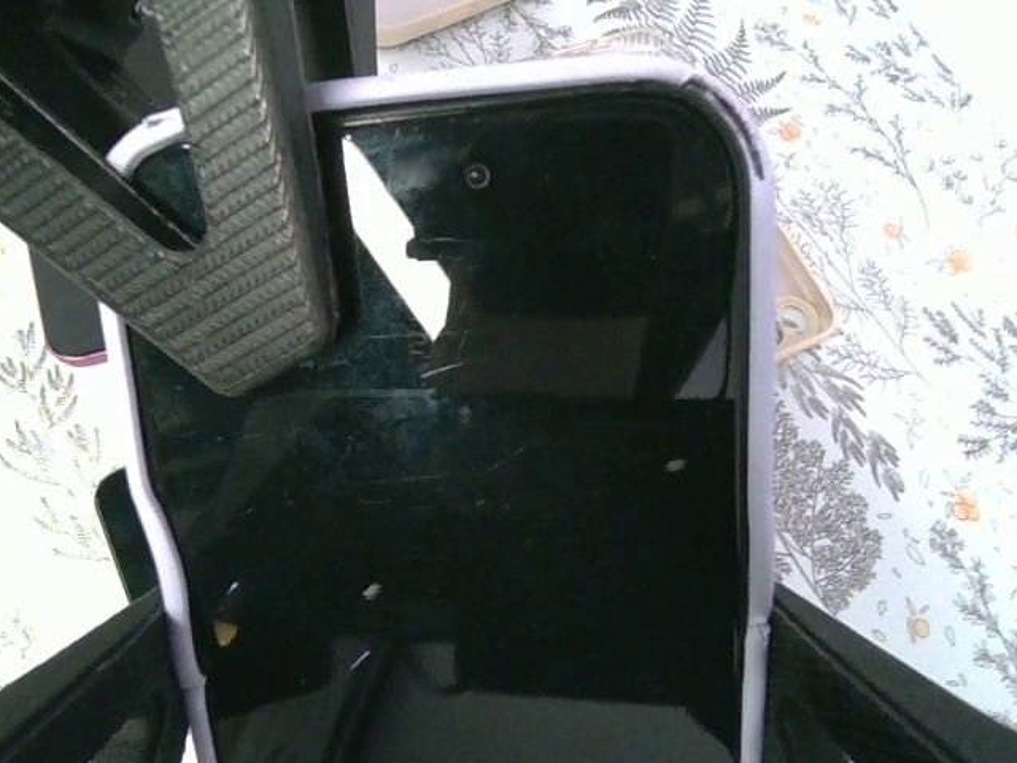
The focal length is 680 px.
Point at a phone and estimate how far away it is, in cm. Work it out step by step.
Position in the image: (471, 504)
Edge pixels: (130, 406), (769, 409)
Size in the image = √((769 - 130)² + (409 - 406)²) = 639 px
True size ≈ 7.8 cm
Depth = focal length × true size / size in the image = 680 × 7.8 / 639 = 8.3 cm
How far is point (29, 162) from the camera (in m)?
0.070
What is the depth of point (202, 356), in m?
0.077
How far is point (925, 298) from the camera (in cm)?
36.1
